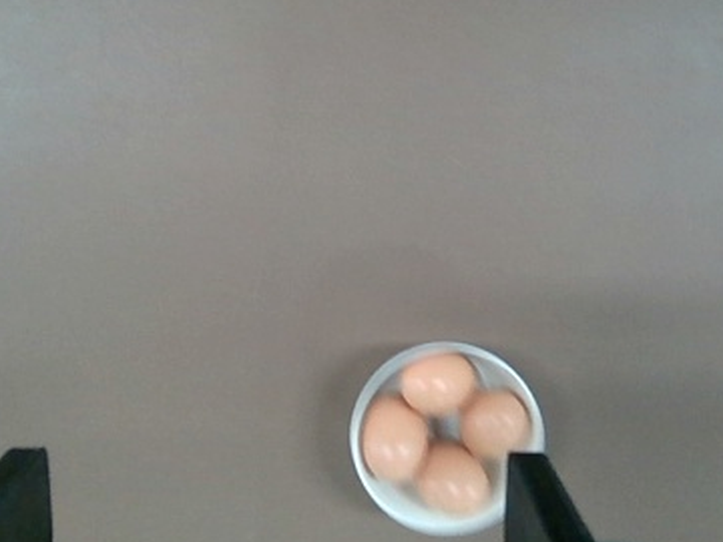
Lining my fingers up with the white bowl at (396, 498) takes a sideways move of 5.2 cm to the right.
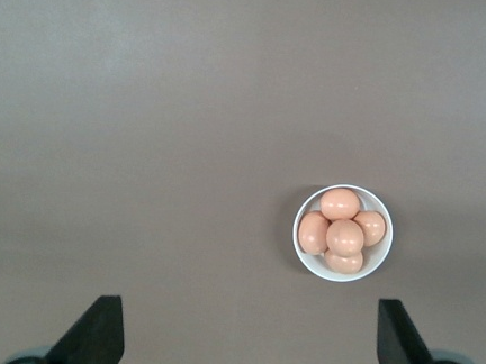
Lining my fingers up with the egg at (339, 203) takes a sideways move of 8.0 cm to the right.
